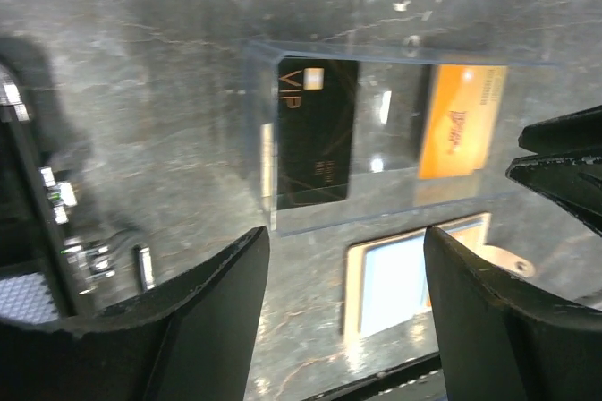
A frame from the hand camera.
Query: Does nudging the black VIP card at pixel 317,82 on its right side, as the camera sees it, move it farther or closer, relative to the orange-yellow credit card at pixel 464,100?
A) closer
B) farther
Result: B
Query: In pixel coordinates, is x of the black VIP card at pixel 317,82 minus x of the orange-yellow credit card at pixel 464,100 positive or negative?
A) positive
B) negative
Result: B
